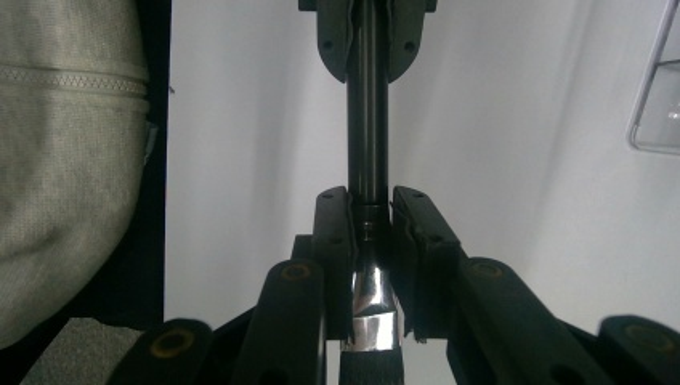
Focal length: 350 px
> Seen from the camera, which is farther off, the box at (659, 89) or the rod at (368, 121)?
I'd go with the box.
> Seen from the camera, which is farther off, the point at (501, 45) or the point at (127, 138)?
I'd go with the point at (127, 138).
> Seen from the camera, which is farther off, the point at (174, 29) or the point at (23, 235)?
I'd go with the point at (23, 235).
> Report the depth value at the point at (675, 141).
The camera is 187mm from the point at (675, 141).
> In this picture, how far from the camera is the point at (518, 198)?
Somewhere near 196mm.
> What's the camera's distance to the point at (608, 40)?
It's roughly 176mm from the lens.
